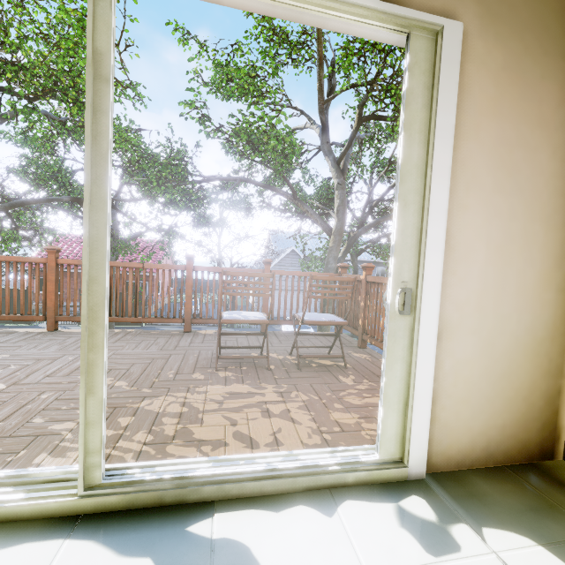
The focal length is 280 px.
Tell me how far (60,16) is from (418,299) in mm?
9290

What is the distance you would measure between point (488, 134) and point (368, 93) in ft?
28.8

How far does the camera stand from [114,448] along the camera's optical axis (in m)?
1.47

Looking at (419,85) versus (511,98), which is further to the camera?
(511,98)

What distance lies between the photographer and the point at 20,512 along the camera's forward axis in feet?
3.43

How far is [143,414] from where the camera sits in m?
1.81

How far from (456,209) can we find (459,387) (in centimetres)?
89

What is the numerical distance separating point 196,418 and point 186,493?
2.19ft

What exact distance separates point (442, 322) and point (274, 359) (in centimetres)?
197

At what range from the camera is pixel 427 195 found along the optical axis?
130cm

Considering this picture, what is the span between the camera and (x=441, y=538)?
3.50ft

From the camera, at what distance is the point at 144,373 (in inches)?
97.0

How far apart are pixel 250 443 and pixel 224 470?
374mm

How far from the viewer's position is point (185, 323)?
3998 mm

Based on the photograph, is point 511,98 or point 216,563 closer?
point 216,563

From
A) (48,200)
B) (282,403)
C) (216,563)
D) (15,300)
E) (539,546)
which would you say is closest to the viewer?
(216,563)

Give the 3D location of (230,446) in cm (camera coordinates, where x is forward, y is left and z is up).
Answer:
(154, 28, -90)

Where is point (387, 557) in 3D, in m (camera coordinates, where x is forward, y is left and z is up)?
(0.99, -0.36, -0.96)

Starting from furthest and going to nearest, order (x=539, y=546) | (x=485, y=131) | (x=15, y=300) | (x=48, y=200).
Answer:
(x=48, y=200), (x=15, y=300), (x=485, y=131), (x=539, y=546)

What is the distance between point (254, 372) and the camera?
2646 millimetres

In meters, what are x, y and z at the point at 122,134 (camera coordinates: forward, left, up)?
(10.99, 6.23, 5.75)

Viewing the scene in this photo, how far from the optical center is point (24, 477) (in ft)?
3.75

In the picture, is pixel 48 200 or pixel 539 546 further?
pixel 48 200
